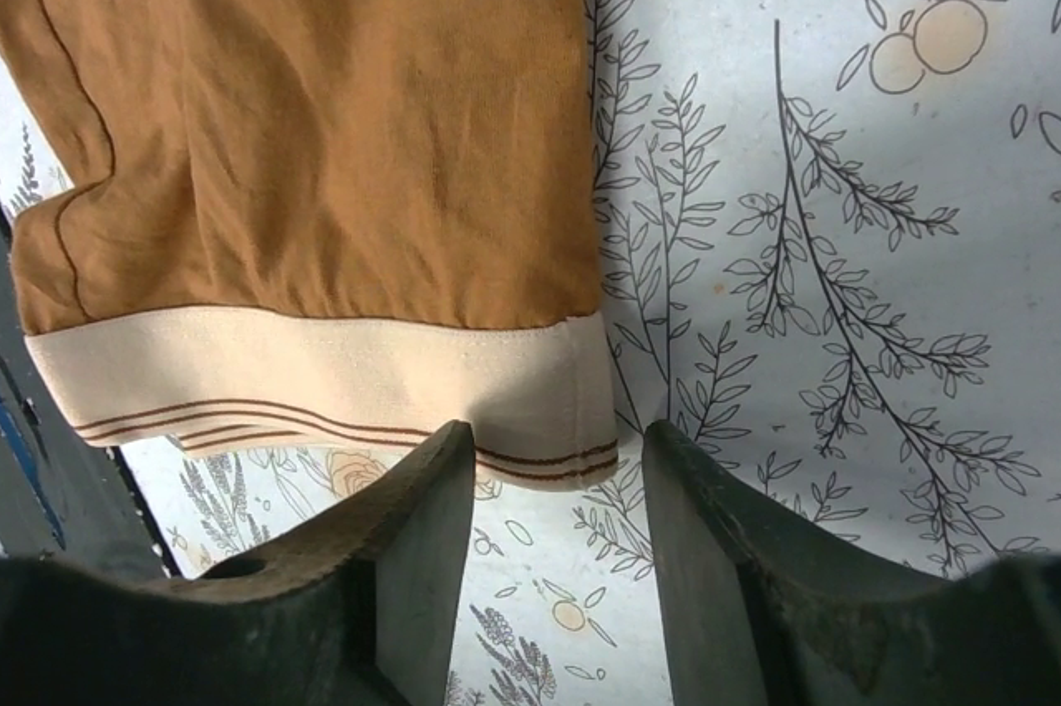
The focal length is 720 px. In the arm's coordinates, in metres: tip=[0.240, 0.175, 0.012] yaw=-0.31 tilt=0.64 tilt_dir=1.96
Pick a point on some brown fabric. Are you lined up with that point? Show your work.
Brown fabric: pixel (309, 100)
Where the gripper would land if it went straight down: (558, 435)
Offset right in the image ≈ -0.056 m
Offset up in the image ≈ 0.065 m
Image right, in the arm's axes = (cos(yaw), sin(yaw)) = (cos(-0.31), sin(-0.31)) = (0.952, -0.305)
Image up, in the arm's axes = (-sin(yaw), cos(yaw)) = (0.305, 0.952)
Move = offset right × image right + offset up × image up = -0.056 × (0.952, -0.305) + 0.065 × (0.305, 0.952) = (-0.033, 0.079) m
Target = tip + move = (0.240, 0.175) + (-0.033, 0.079) = (0.207, 0.254) m
Length of the move = √((-0.033)² + 0.079²) = 0.086 m
Lined up (within 0.02 m)? 0.086 ≥ 0.02, so no
